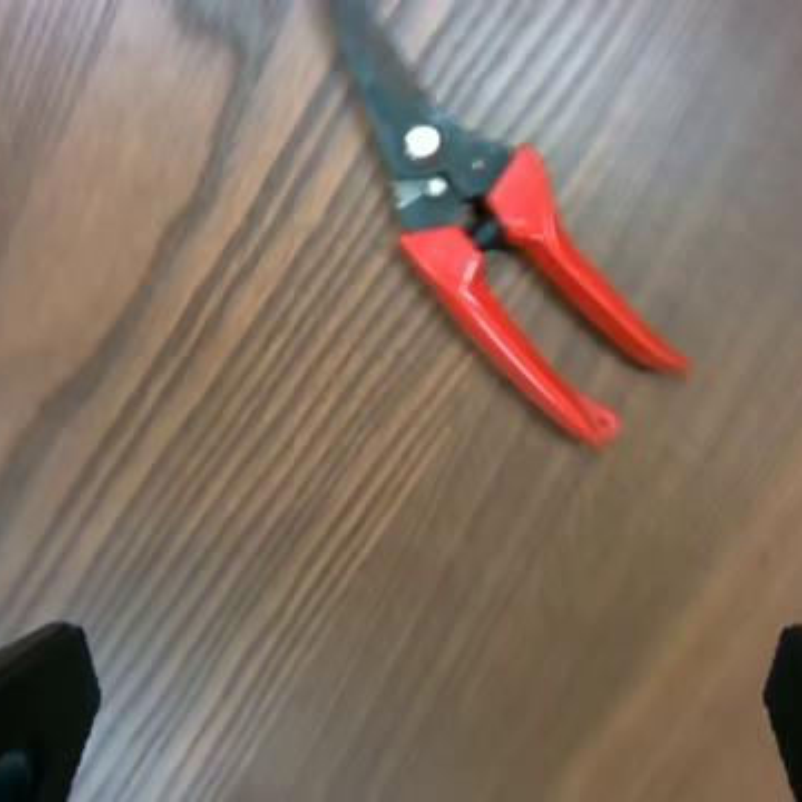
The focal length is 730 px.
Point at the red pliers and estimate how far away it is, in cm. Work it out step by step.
Location: (473, 190)
Endpoints: (413, 262), (542, 167)
Apparent size = sqrt((542 - 413)**2 + (262 - 167)**2) = 160 px
Actual size ~ 5.0 cm
Depth = focal length * actual size / apparent size = 730 * 5.0 / 160 = 22.8 cm
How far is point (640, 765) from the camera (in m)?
0.31
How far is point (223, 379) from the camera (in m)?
0.24
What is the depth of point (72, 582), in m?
0.25
